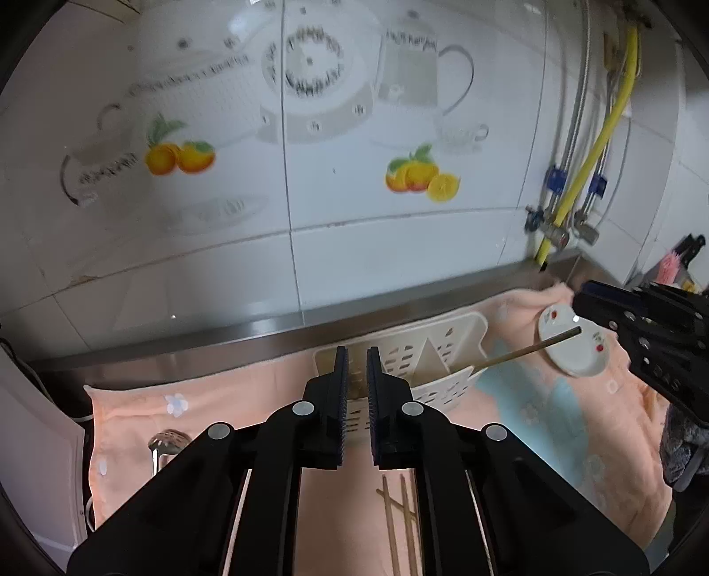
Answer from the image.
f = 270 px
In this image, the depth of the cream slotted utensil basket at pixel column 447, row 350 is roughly 33 cm.
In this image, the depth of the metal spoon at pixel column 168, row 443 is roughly 25 cm.
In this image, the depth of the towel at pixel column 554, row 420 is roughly 31 cm.
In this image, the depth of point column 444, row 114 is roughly 23 cm.
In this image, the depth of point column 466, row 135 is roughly 25 cm.
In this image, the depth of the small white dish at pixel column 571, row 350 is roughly 41 cm.
